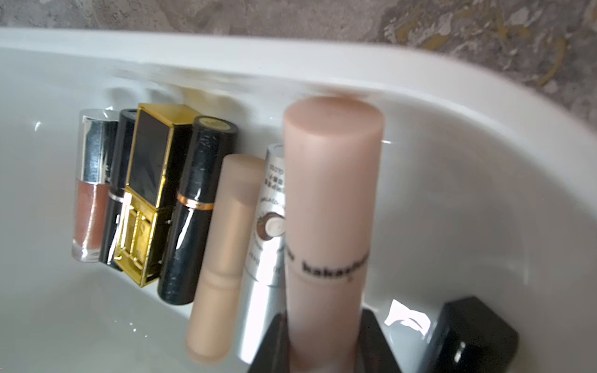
[request] How far is the black lipstick located at [467, 360] from where the picture was taken, in centimeters? Round it. Just the number.
[reply] 8
[request] Measure the black lipstick located at [467, 360] to the spot at pixel [521, 22], straight line. I need it in centimeters. Round it. Just the number.
[reply] 9
[request] What is the depth value of the spot at pixel [563, 90], in centimeters? Round it. Just the number.
[reply] 8
[request] Can you estimate how far the spot at pixel [18, 372] is from the spot at pixel [563, 90], in centimeters? Round it. Just the number.
[reply] 25
[request] Which of these is closer to the viewer: the spot at pixel [521, 22] or the spot at pixel [28, 278]?
[reply] spot at pixel [521, 22]
[request] The spot at pixel [425, 286] vs the spot at pixel [62, 188]: is the first one farther from the camera?
[reply] no
